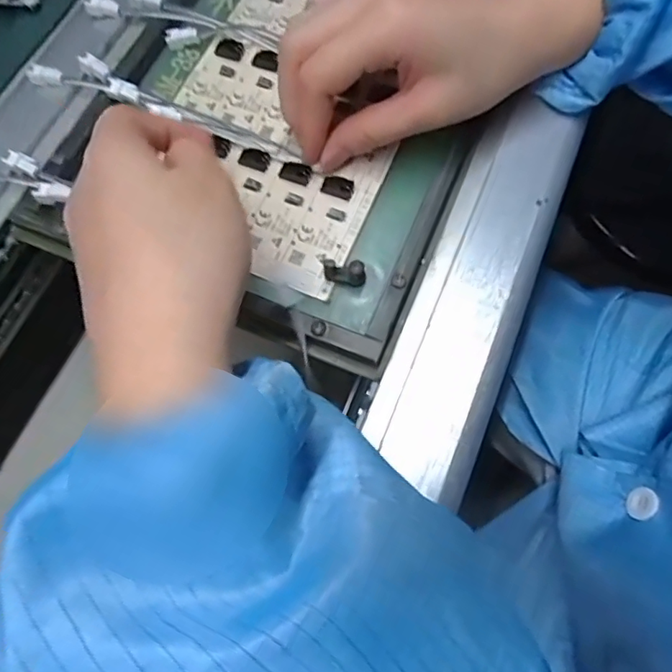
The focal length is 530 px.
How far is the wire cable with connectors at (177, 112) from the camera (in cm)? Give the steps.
Opposite edges: (25, 71), (301, 156)
Actual size ≈ 15.6 cm
Size in the image = √((301 − 25)² + (156 − 71)²) = 289 px
Distance = focal length × actual size ÷ size in the image = 530 × 15.6 ÷ 289 = 28.6 cm
